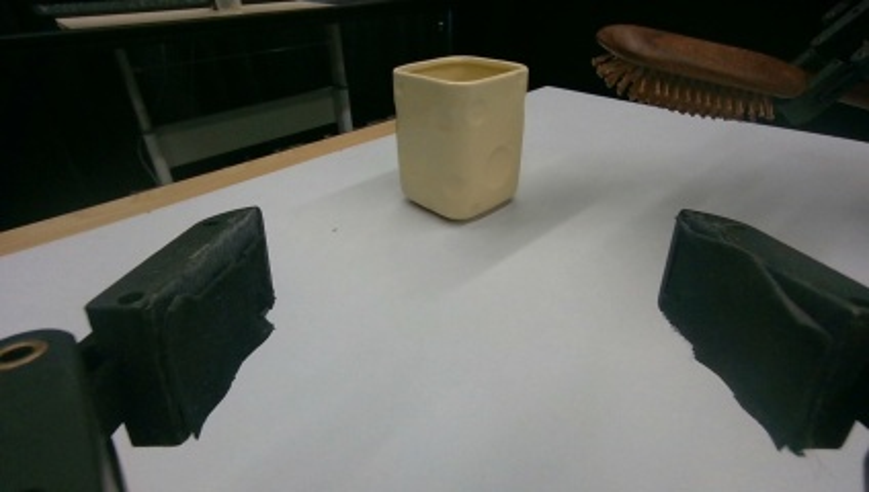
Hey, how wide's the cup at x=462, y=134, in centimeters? The cup at x=462, y=134 is roughly 9.8 centimeters across.
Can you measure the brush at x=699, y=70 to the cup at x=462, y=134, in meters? The brush at x=699, y=70 and the cup at x=462, y=134 sit about 0.160 meters from each other.
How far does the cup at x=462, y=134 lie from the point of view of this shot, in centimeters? From the lens, the cup at x=462, y=134 is about 31.2 centimeters away.
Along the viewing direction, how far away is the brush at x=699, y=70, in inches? Looking through the camera, the brush at x=699, y=70 is about 11.4 inches away.
